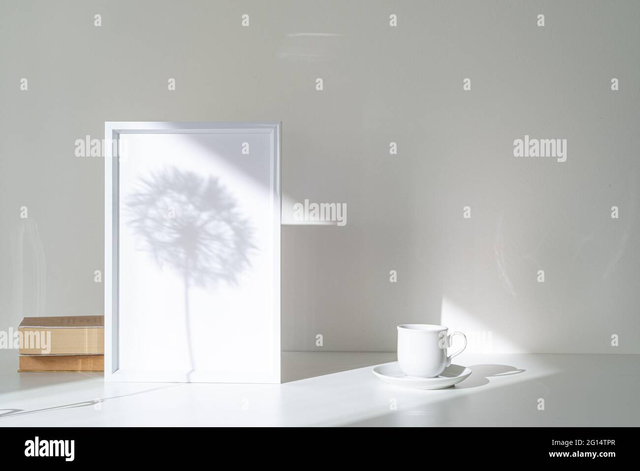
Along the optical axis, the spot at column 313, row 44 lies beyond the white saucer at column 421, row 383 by 28.4 cm.
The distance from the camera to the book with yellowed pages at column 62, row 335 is 110.1 cm.
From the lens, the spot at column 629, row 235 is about 126.4 cm away.
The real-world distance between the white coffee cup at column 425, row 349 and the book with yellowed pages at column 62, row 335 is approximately 50.9 cm.
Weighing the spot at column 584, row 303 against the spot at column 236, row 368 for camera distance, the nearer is the spot at column 236, row 368.
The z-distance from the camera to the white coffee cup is 100.6 cm.
